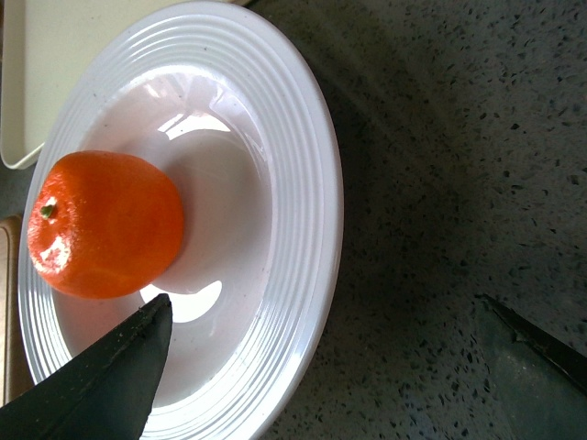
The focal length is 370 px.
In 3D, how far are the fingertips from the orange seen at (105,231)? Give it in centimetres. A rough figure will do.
Estimated at 10 cm.
